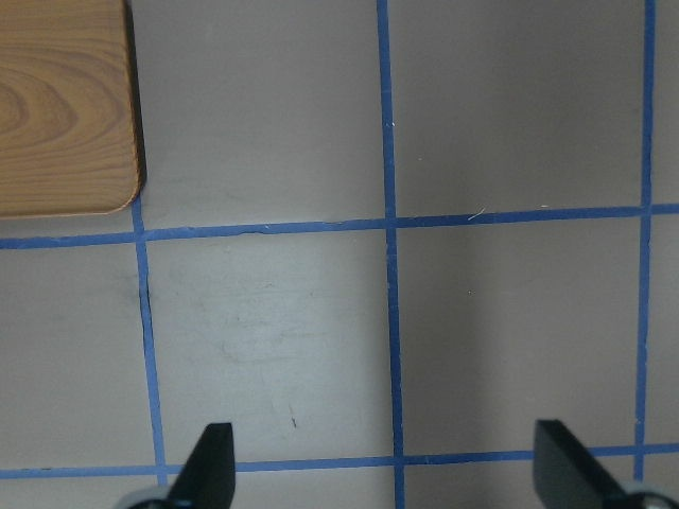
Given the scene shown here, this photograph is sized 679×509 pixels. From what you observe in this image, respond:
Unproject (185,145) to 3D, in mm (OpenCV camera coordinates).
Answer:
(-149, -101, 460)

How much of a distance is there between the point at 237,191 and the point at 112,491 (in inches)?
13.10

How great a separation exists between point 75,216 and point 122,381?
0.548ft

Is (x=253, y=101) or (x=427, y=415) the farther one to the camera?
(x=427, y=415)

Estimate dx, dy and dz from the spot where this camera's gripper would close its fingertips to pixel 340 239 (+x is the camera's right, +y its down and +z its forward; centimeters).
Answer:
(-1.6, -7.2, 30.8)

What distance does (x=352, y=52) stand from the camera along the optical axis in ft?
1.472

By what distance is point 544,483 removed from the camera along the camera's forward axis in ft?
0.452

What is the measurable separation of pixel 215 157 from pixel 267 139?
5.2 centimetres

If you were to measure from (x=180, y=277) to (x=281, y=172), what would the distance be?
14.1 cm

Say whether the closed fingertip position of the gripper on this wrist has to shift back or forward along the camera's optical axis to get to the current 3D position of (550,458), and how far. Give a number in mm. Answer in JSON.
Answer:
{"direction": "back", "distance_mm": 26}

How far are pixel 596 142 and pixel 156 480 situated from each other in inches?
21.35

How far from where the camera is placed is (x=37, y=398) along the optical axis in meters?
0.490

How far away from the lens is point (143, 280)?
1.558 ft

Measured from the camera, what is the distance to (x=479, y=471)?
492mm

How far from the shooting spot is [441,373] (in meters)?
0.481

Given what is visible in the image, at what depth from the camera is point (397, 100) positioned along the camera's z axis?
0.453 m

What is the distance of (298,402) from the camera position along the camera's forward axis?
19.14 inches

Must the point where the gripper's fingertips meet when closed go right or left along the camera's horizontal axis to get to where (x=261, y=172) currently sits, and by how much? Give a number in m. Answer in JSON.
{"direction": "left", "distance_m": 0.090}

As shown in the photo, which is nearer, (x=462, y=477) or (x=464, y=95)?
(x=464, y=95)

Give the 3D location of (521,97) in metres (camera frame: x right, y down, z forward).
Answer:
(0.163, -0.144, 0.451)

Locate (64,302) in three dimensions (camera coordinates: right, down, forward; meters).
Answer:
(-0.273, 0.048, 0.478)

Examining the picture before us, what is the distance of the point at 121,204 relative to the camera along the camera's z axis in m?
0.462

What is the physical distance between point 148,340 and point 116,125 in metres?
0.207

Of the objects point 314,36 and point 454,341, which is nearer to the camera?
point 314,36

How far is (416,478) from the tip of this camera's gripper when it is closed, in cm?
37.8
